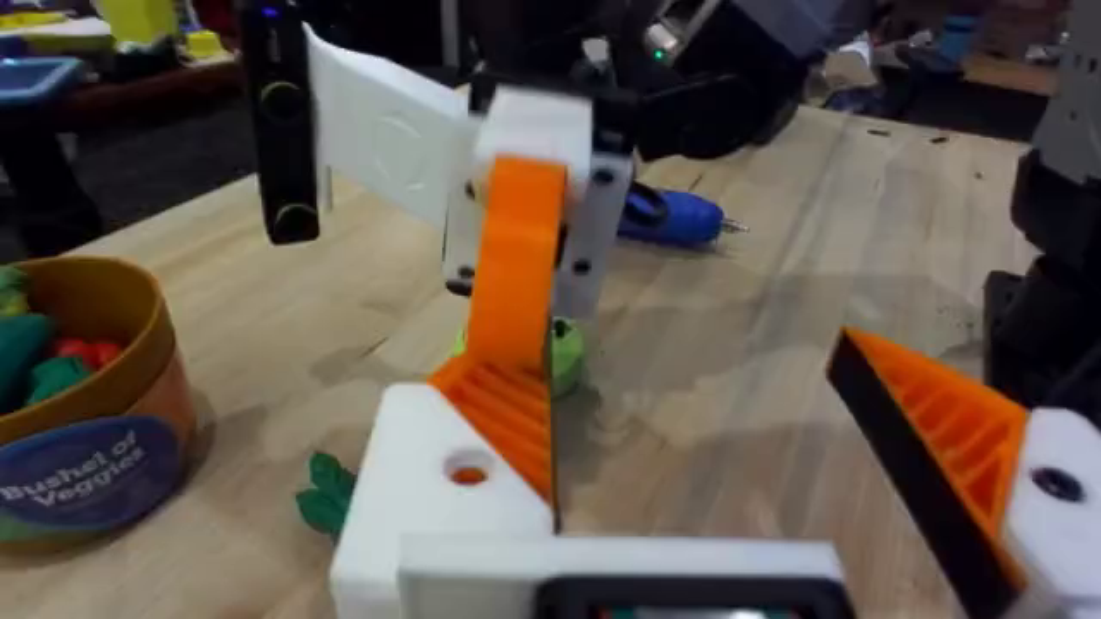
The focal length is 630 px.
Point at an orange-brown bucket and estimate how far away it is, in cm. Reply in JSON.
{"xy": [93, 446], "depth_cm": 28.4}
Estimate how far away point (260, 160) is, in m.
0.303
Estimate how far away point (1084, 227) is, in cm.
35.3
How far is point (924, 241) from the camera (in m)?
0.595
